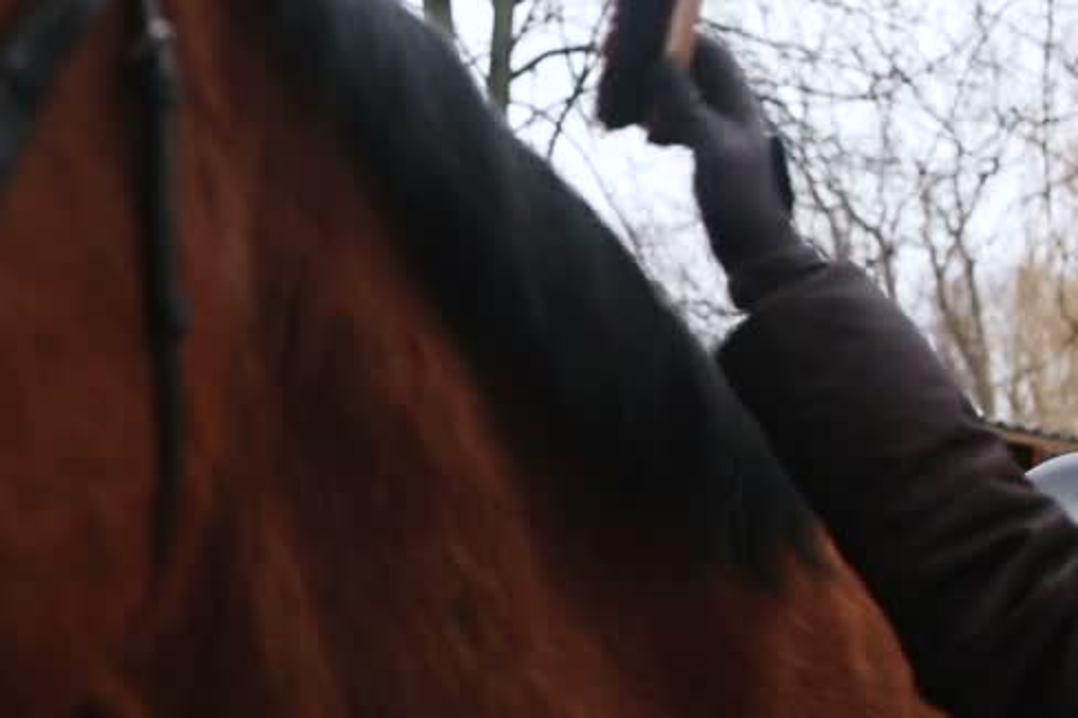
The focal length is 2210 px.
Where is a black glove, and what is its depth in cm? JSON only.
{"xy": [734, 173], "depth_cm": 149.8}
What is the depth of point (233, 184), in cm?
126.1
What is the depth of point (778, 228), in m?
1.511
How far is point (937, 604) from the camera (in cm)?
144.8
